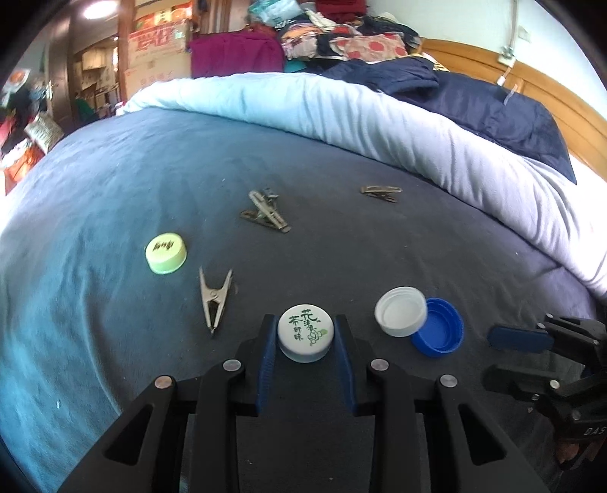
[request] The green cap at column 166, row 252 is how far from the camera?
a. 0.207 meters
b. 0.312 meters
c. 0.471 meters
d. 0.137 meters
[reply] d. 0.137 meters
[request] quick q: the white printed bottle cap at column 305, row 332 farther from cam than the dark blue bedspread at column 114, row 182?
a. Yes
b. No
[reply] b. No
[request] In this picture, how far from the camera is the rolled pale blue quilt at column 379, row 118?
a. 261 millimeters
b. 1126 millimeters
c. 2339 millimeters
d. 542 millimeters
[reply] a. 261 millimeters
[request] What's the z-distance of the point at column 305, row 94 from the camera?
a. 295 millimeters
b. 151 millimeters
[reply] a. 295 millimeters
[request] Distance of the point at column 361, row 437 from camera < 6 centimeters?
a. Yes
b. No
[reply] b. No
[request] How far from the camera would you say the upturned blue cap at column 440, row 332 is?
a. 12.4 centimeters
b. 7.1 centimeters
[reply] a. 12.4 centimeters
